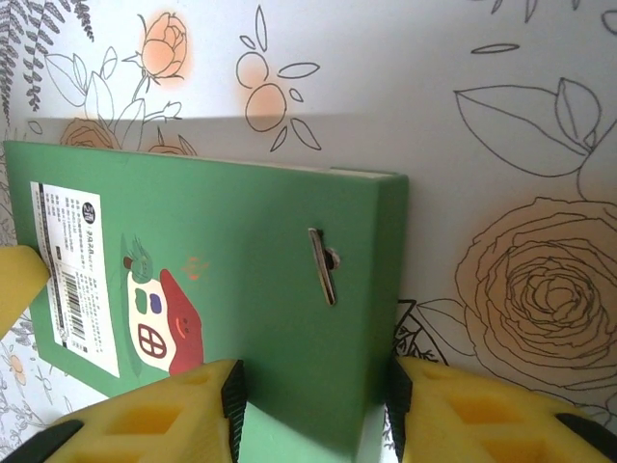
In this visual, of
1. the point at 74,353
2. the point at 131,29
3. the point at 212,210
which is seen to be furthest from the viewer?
the point at 74,353

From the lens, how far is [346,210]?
7.1 cm

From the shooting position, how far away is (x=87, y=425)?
61 mm

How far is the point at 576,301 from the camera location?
7.1 cm

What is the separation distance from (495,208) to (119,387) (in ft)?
0.426

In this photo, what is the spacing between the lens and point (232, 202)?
0.280 feet

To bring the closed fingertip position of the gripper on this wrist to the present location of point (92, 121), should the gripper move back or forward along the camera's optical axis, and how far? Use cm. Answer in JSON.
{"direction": "forward", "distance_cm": 3.5}

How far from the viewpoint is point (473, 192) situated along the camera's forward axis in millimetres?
75

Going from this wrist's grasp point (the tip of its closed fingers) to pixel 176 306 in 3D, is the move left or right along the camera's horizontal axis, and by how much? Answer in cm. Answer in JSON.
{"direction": "left", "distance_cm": 3.8}

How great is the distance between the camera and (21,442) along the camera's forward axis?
221mm

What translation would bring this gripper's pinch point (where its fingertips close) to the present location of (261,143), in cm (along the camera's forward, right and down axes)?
(0.4, -1.4, -5.8)

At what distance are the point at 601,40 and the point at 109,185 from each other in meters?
0.117

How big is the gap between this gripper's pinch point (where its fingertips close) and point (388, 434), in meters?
0.026

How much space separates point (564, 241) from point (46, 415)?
0.805 feet

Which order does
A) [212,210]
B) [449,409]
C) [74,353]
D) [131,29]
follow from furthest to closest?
[74,353] > [131,29] > [212,210] > [449,409]

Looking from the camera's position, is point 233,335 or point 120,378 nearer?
point 233,335

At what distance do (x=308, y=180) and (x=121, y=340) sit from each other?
89 mm

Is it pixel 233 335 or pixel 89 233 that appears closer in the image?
pixel 233 335

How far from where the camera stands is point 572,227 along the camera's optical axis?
0.225 feet

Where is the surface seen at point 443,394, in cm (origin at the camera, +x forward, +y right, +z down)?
(7.0, 2.5, 3.0)

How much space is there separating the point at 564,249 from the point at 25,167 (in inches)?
6.38

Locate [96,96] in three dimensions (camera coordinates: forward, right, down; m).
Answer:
(0.124, -0.072, -0.045)

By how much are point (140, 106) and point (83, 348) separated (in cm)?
8.9

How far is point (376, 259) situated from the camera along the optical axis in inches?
2.84

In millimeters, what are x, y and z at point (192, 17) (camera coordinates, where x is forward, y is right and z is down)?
(99, -32, -57)

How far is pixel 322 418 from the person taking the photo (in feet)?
0.277

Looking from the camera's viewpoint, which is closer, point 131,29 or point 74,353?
point 131,29
